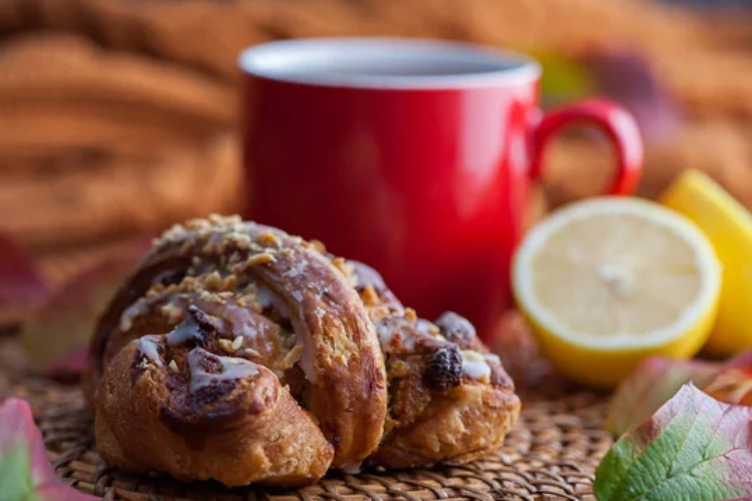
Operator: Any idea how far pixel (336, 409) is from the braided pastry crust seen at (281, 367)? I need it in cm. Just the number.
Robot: 1.5
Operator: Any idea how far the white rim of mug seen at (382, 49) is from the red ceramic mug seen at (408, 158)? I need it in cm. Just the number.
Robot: 6.4
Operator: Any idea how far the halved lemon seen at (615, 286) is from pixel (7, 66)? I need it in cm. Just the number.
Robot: 21.8
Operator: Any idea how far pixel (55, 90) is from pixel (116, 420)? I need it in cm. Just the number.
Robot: 22.7
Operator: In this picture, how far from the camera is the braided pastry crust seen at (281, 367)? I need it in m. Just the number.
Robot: 0.401
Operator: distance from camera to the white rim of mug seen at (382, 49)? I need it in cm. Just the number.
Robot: 54.4
